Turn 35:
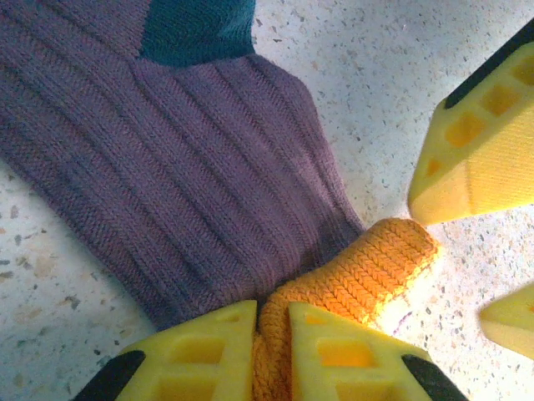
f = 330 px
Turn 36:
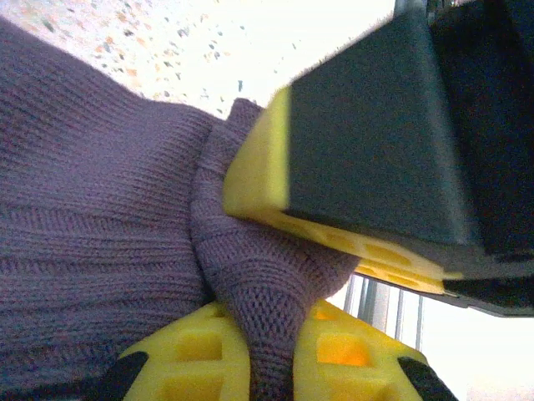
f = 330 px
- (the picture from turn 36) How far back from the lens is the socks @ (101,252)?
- 86 mm
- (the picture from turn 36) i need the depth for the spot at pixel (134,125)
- 101 mm
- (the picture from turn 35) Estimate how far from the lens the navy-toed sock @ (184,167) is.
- 95 mm
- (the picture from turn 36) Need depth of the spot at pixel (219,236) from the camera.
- 87 mm
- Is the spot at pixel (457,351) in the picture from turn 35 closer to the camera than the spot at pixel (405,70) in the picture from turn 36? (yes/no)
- no
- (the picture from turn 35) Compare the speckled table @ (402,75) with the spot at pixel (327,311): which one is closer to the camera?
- the spot at pixel (327,311)
